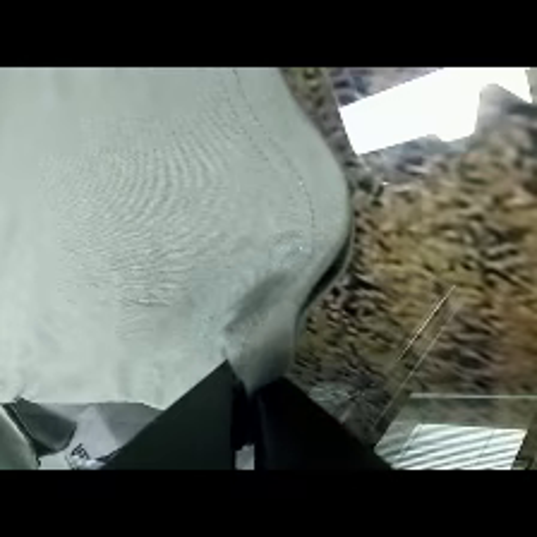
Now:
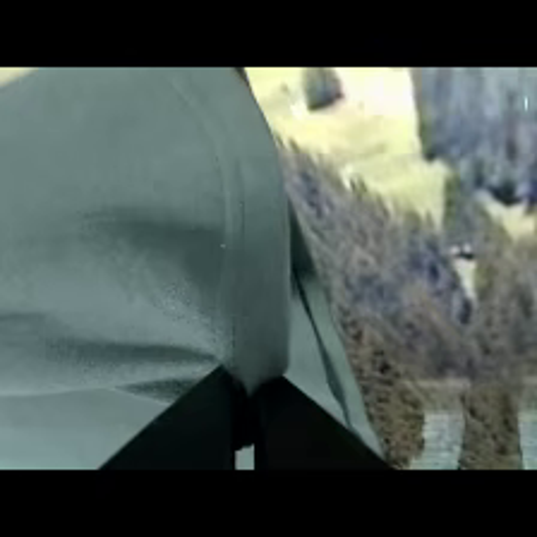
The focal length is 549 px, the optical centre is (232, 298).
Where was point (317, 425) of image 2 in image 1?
on the gripper
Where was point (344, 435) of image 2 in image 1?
on the gripper
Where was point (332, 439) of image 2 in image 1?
on the gripper
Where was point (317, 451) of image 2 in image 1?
on the gripper
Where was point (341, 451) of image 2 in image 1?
on the gripper
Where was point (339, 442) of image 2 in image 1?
on the gripper
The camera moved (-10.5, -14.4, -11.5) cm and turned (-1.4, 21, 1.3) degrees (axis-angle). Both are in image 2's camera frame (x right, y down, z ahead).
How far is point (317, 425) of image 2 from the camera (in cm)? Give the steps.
Same point in image 1: it moves with the camera, so can't triangulate
Estimated depth ≈ 14.2 cm
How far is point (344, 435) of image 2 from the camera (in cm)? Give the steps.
Same point in image 1: it moves with the camera, so can't triangulate
Estimated depth ≈ 13.7 cm
